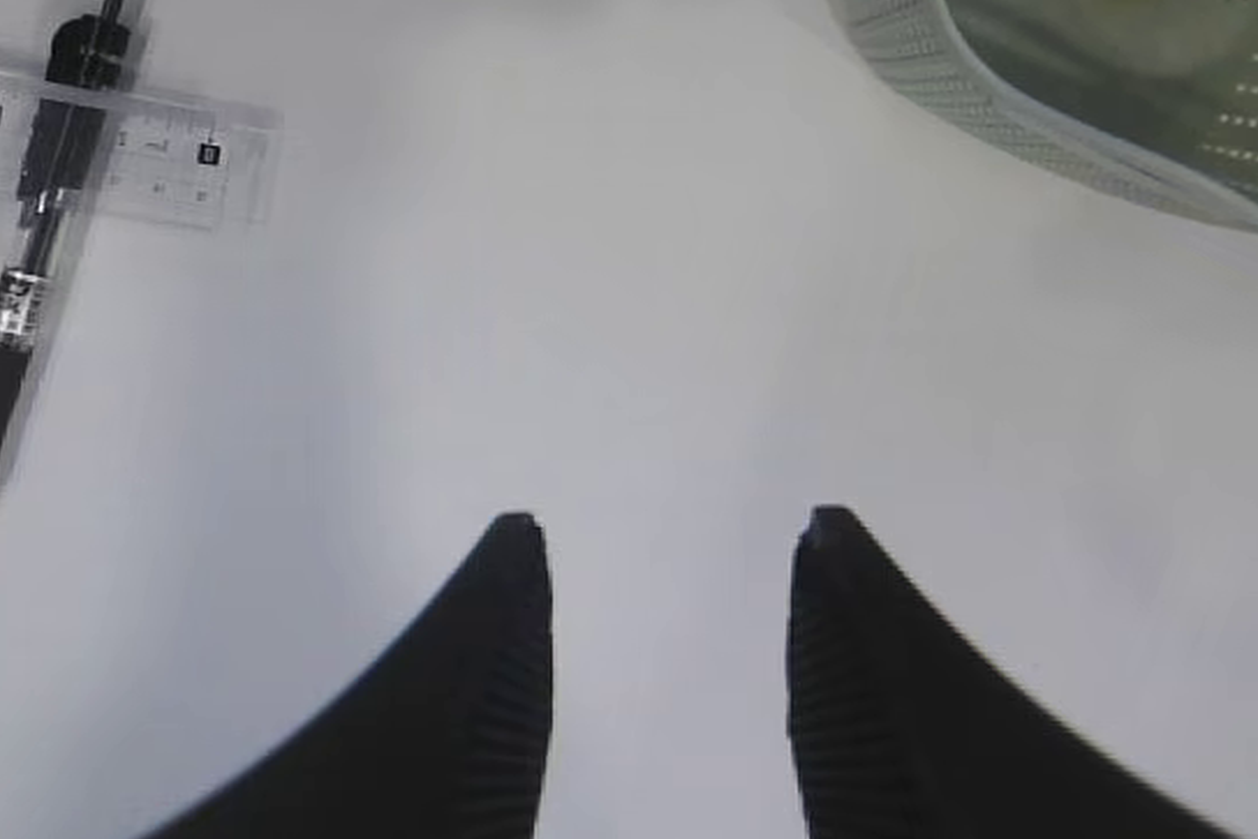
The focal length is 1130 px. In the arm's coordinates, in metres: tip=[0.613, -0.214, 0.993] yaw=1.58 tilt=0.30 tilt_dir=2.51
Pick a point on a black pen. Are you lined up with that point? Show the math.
Black pen: pixel (28, 257)
Spot straight below the gripper: (519, 267)
Error right in the picture ≈ -0.121 m
Error up in the picture ≈ 0.007 m
Picture right, in the arm's axes = (cos(yaw), sin(yaw)) = (cos(1.58), sin(1.58)) = (-0.009, 1.000)
Picture up, in the arm's axes = (-sin(yaw), cos(yaw)) = (-1.000, -0.009)
Move = error right * picture right + error up * picture up = -0.121 * (-0.009, 1.000) + 0.007 * (-1.000, -0.009) = (-0.006, -0.121) m
Target = tip + move = (0.613, -0.214) + (-0.006, -0.121) = (0.607, -0.335) m
Distance to move = sqrt((-0.006)^2 + (-0.121)^2) = 0.121 m
Lined up (within 0.02 m)? 0.121 >= 0.02, so no
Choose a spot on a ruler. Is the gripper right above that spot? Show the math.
Ruler: pixel (165, 162)
Spot straight below the gripper: (519, 267)
Error right in the picture ≈ -0.088 m
Error up in the picture ≈ 0.031 m
Picture right, in the arm's axes = (cos(yaw), sin(yaw)) = (cos(1.58), sin(1.58)) = (-0.009, 1.000)
Picture up, in the arm's axes = (-sin(yaw), cos(yaw)) = (-1.000, -0.009)
Move = error right * picture right + error up * picture up = -0.088 * (-0.009, 1.000) + 0.031 * (-1.000, -0.009) = (-0.030, -0.088) m
Target = tip + move = (0.613, -0.214) + (-0.030, -0.088) = (0.583, -0.302) m
Distance to move = sqrt((-0.030)^2 + (-0.088)^2) = 0.093 m
Lined up (within 0.02 m)? 0.093 >= 0.02, so no
